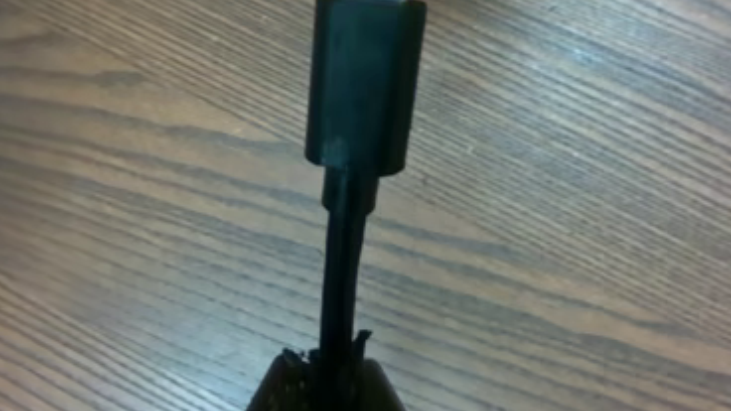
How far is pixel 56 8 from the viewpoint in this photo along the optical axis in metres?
0.288

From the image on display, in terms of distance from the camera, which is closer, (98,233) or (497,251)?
(497,251)

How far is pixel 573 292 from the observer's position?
0.901 ft

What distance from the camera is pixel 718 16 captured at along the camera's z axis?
0.251m

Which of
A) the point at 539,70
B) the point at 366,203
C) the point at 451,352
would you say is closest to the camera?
the point at 366,203

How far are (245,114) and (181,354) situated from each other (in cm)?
11.6

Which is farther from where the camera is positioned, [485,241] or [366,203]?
[485,241]

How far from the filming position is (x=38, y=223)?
1.000ft

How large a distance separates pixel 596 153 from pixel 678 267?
5.6 centimetres

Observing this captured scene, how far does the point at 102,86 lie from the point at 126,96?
0.013 meters

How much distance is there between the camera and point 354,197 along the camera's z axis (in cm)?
8.8

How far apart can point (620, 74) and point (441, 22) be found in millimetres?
75

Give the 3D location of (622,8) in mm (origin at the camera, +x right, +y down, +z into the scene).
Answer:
(103, -79, 255)

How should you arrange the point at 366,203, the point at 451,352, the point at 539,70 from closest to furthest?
the point at 366,203
the point at 539,70
the point at 451,352

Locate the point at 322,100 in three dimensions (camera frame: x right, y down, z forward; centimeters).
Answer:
(-0.6, -1.4, 8.5)

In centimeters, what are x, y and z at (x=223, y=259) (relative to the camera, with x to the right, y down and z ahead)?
(-6.5, 2.4, 29.4)

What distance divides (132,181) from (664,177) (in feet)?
0.756

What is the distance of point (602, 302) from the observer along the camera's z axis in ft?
0.897

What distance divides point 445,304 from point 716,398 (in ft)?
0.376

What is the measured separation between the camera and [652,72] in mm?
257

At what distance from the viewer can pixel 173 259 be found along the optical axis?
297 mm

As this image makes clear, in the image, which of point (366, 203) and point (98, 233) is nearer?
point (366, 203)

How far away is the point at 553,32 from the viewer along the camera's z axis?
260 millimetres
